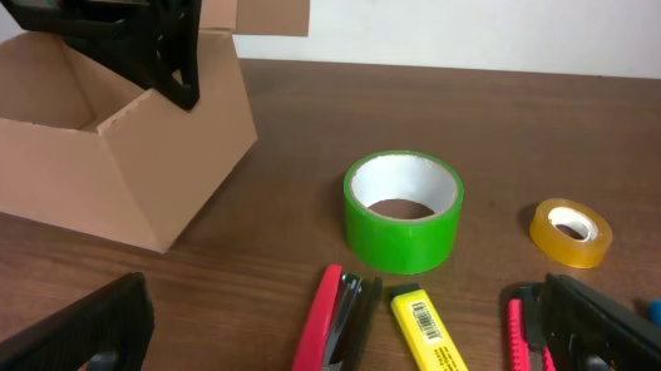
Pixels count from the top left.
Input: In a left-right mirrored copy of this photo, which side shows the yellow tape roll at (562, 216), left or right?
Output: left
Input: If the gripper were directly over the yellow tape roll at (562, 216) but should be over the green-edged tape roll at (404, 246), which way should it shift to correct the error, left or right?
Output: left
